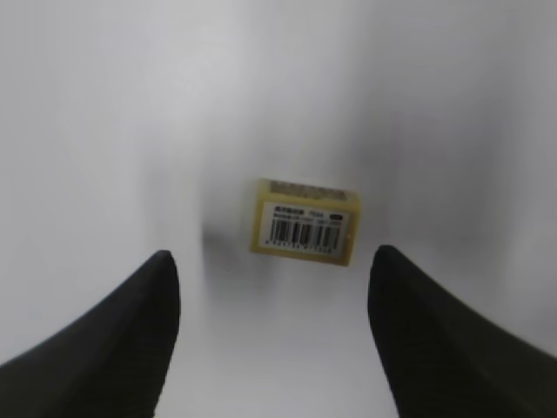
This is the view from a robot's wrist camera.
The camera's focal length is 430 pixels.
Depth order question: does pixel (x=506, y=34) come after pixel (x=219, y=338) going away from the camera? Return JSON. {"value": false}
How far is pixel (x=245, y=220) from the eraser seen at (x=303, y=227) in m? No need to be exact. Return JSON. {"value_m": 0.02}
Find the distance between pixel (x=530, y=53) and the camera. [m] No need to be exact. Return JSON. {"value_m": 0.12}
whats closer to the camera pixel (x=153, y=40) or pixel (x=354, y=242)
Return JSON. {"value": "pixel (x=153, y=40)"}
Find out if the eraser seen at (x=303, y=227) is farther than 0.17 metres from the camera
Return JSON. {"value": false}
Let me know the depth of pixel (x=245, y=220). [m] No need to be exact. Return JSON. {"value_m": 0.14}
In this picture, how far from the camera is pixel (x=447, y=135) in m? No need to be exact. Return JSON. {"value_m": 0.13}
